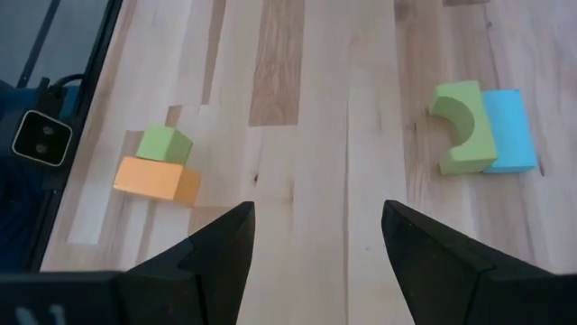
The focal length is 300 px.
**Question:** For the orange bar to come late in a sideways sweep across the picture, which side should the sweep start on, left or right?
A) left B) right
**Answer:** B

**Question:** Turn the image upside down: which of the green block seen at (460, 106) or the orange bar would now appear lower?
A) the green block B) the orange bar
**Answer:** A

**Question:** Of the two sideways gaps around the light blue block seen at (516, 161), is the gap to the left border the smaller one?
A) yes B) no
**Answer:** B

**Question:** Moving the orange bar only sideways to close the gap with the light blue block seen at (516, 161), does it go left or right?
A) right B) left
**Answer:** A

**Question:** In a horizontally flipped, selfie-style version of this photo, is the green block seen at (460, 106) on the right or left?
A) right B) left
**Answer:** B

